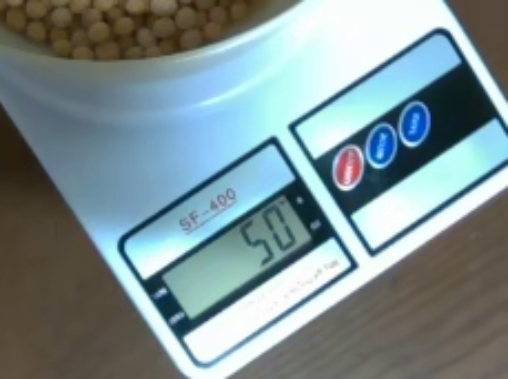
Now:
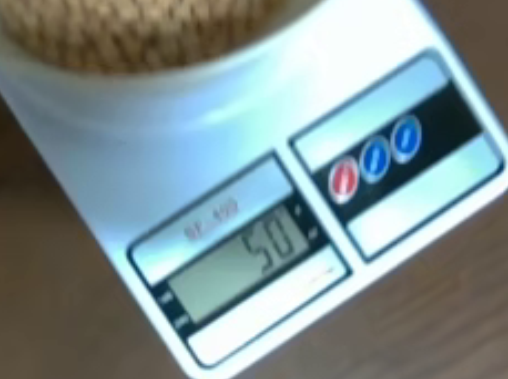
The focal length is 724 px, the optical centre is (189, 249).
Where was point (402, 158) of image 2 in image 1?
[410, 145]
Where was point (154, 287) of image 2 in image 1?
[147, 281]
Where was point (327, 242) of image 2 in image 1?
[330, 234]
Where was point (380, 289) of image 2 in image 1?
[385, 282]
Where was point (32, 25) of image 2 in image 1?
[14, 1]
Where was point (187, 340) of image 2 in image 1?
[182, 337]
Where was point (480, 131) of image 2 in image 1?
[492, 117]
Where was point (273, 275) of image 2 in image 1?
[274, 269]
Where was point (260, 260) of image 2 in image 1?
[260, 253]
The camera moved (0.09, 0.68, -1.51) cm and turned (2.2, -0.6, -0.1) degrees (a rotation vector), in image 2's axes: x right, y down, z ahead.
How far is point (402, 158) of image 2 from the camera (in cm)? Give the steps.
Same point in image 1: (410, 145)
Lens distortion: small
Corrected for the turn = (410, 145) rotated by (-2.2, 0.6, 0.1) degrees = (417, 173)
Disparity in x = 417 − 402 = 15 px
Pixels from centre = 417 − 189 = 228 px
Depth = (focal length × move right − pixels from centre × move ahead) / disparity = (724 × 0.09 − 228 × (-1.51)) / 15 = (65.16 − (-344.28)) / 15 = 409.44 / 15 = 27.3 cm
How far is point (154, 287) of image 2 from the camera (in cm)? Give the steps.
Same point in image 1: (147, 281)
Lens distortion: small
Corrected for the turn = (147, 281) rotated by (-2.2, 0.6, 0.1) degrees = (154, 309)
Disparity in y = 309 − 287 = 22 px
Pixels from centre = 309 − 249 = 60 px
Depth = (focal length × move down − pixels from centre × move ahead) / disparity = (724 × 0.68 − 60 × (-1.51)) / 22 = (492.32 − (-90.6)) / 22 = 582.92 / 22 = 26.5 cm
